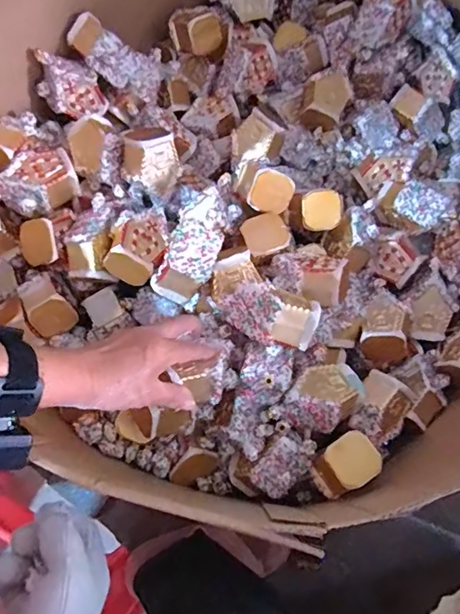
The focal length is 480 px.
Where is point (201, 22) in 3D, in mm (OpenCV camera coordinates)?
(-40, -405, 674)

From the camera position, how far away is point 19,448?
1.178 ft

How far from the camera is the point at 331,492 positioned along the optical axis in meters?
0.498

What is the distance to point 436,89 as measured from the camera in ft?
2.368

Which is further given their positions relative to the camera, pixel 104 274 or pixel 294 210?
pixel 294 210

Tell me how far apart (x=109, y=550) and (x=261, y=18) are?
0.914 metres

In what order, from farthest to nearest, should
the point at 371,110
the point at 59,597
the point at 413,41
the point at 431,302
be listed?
the point at 413,41, the point at 371,110, the point at 431,302, the point at 59,597

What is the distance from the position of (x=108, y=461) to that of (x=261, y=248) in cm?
28.4

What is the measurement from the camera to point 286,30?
2.498 ft

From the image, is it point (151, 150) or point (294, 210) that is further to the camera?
point (294, 210)

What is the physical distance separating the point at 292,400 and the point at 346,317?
124 mm

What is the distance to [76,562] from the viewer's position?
360mm

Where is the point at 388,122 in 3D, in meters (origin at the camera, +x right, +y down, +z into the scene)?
(0.231, -0.269, 0.692)

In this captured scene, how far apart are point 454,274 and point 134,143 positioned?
0.421m

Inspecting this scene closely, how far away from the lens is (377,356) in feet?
1.923

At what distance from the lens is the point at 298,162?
2.259 ft

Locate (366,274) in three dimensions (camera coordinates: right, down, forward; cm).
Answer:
(18.4, -4.4, 64.1)

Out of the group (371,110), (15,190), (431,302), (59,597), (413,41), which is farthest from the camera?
(413,41)

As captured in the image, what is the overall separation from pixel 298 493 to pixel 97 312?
0.314 meters

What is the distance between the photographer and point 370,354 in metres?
0.591

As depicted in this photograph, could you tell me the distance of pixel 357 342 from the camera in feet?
1.919

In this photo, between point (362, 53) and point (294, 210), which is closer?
point (294, 210)

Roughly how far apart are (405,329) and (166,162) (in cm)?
35.3
